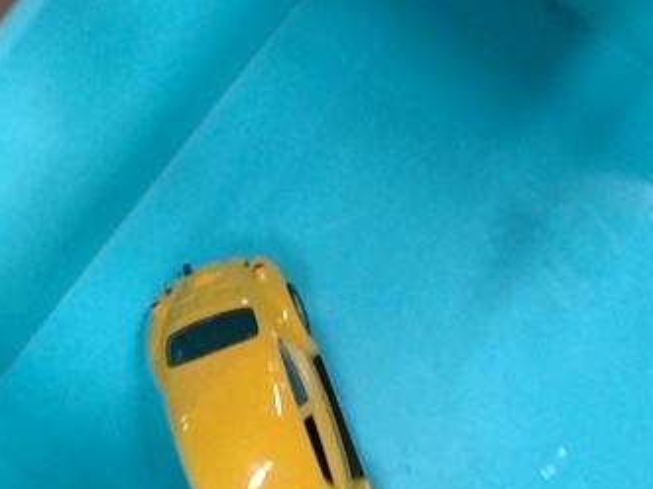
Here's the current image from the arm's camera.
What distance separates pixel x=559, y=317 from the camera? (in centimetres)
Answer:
23.0 centimetres from the camera.
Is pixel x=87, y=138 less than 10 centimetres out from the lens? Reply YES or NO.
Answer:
NO.
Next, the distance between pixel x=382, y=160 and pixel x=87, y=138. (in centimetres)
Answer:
About 9.0 centimetres, straight-line.
